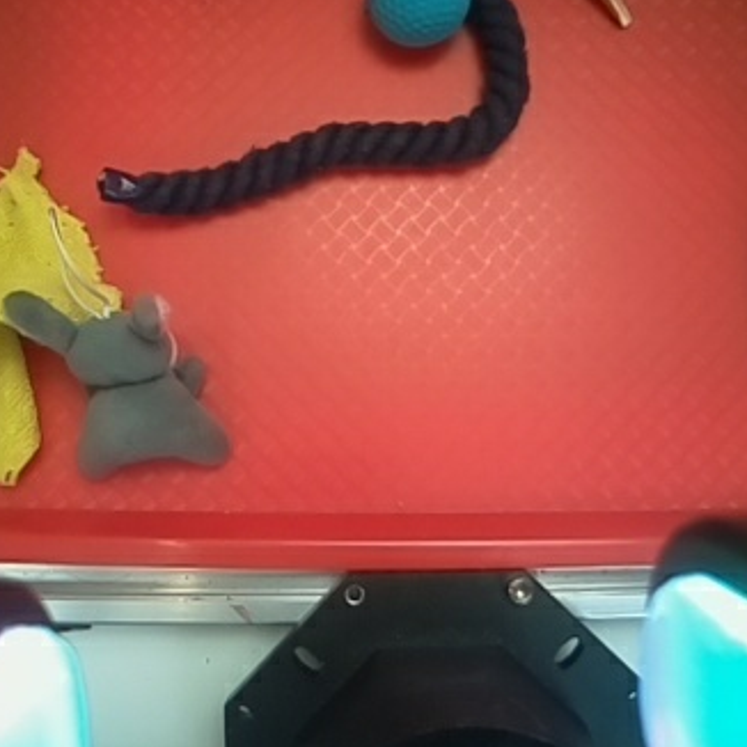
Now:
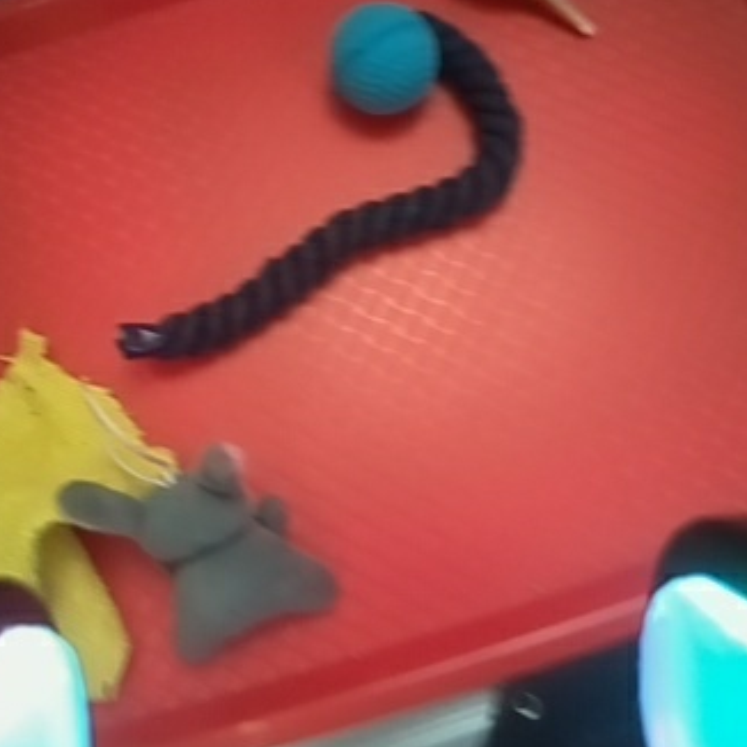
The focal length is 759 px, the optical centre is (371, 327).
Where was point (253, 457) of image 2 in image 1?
[188, 318]
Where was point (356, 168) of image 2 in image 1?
[363, 88]
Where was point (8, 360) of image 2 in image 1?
[2, 172]
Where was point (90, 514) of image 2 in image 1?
[29, 323]
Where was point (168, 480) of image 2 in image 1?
[104, 314]
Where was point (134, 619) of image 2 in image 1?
[48, 425]
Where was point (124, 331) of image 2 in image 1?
[107, 174]
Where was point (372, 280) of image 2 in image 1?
[345, 195]
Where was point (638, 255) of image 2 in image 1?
[592, 245]
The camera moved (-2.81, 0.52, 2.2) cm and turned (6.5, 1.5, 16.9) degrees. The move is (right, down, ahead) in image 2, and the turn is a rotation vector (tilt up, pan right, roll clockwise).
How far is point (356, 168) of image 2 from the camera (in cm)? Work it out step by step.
In image 1: (363, 88)
Lens distortion: small
Without the rotation = (363, 88) rotated by (-6.5, -1.5, -16.9) degrees = (289, 193)
Shift in x = 289 − 356 = -67 px
Pixels from centre = 289 − 371 = -82 px
Depth = (focal length × move right − pixels from centre × move ahead) / shift = (759 × (-2.81) − (-82) × 2.2) / (-67) = (-2132.79 − (-180.4)) / (-67) = -1952.39 / (-67) = 29.1 cm
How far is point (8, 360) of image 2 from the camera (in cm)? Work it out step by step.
In image 1: (2, 172)
Lens distortion: small
Without the rotation = (2, 172) rotated by (-6.5, -1.5, -16.9) degrees = (-36, 374)
Shift in x = -36 − 8 = -44 px
Pixels from centre = -36 − 371 = -407 px
Depth = (focal length × move right − pixels from centre × move ahead) / shift = (759 × (-2.81) − (-407) × 2.2) / (-44) = (-2132.79 − (-895.4)) / (-44) = -1237.39 / (-44) = 28.1 cm
